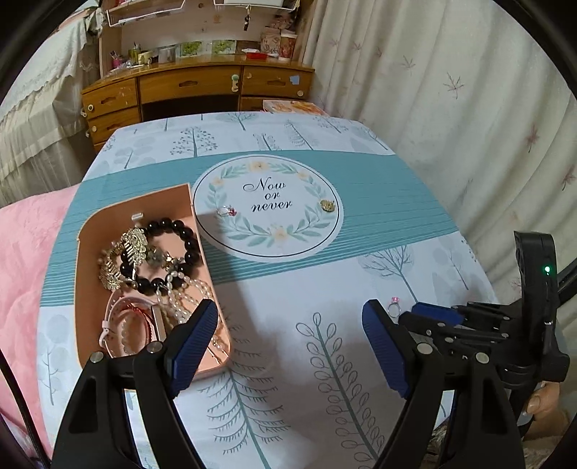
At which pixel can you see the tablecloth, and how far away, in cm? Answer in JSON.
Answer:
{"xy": [273, 361], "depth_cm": 16.9}

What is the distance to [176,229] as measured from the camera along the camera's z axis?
8.56 inches

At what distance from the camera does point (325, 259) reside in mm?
240

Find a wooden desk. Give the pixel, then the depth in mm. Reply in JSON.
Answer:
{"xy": [187, 86], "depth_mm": 746}

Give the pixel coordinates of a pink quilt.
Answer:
(21, 260)

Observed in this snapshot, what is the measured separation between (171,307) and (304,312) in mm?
123

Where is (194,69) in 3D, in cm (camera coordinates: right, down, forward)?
(-41.2, -78.2, 68.9)

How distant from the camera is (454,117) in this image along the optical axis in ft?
1.08

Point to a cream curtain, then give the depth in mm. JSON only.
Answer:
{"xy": [450, 108], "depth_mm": 326}

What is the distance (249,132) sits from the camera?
39.3 centimetres

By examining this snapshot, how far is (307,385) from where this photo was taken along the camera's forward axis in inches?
6.27

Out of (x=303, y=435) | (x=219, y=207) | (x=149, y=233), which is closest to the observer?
(x=303, y=435)

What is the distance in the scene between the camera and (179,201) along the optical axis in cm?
21.6

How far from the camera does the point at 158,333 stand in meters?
0.14

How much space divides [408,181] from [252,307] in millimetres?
389

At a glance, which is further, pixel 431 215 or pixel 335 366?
pixel 431 215

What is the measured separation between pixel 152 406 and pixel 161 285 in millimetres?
151

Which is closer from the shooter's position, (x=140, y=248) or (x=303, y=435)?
(x=303, y=435)

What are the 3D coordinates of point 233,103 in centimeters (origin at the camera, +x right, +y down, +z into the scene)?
(-26.1, -68.4, 89.4)

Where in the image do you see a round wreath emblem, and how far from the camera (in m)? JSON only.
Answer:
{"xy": [266, 206], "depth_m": 0.275}

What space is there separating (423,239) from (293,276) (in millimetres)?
219

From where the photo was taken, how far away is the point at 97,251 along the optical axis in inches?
6.95
